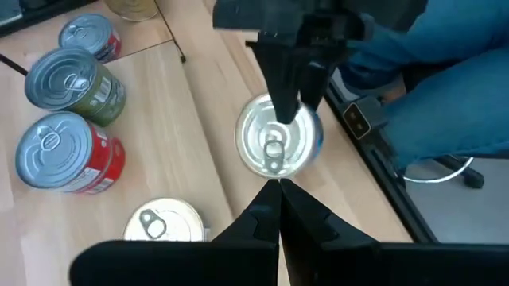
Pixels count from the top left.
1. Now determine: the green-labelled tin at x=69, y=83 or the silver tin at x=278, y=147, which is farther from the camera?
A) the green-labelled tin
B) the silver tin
A
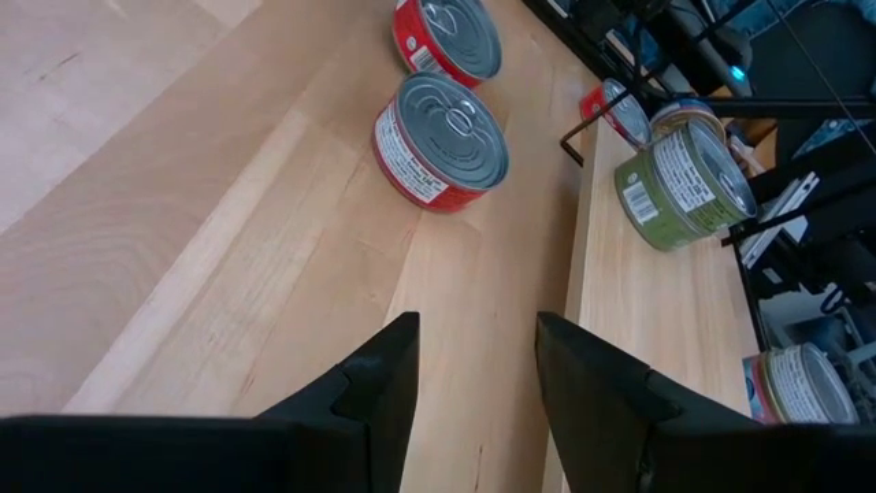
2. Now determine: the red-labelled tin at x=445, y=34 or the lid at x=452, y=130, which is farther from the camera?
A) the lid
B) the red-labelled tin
B
